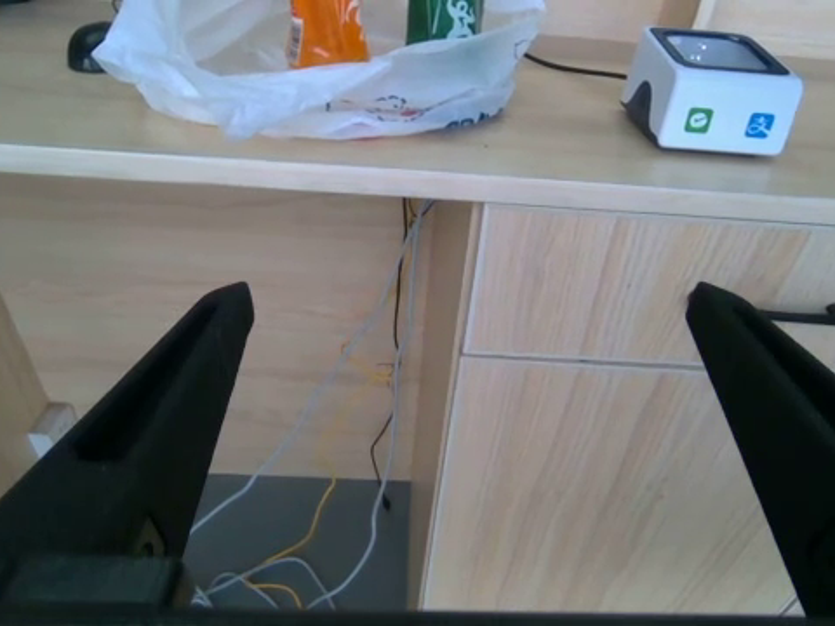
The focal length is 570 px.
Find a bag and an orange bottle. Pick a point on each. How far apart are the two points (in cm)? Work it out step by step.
Bag: pixel (385, 94), depth ≈ 37.0 cm
Orange bottle: pixel (326, 32), depth ≈ 44.3 cm
Gap across the image ≈ 9.6 cm
Depth gap = 44.3 - 37.0 = 7.3 cm
Distance = √(gap across the image² + depth gap²) = √(9.6² + 7.3²) = 12.1 cm
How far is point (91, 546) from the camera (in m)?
0.067
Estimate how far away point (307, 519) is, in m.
1.196
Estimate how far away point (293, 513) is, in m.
1.203
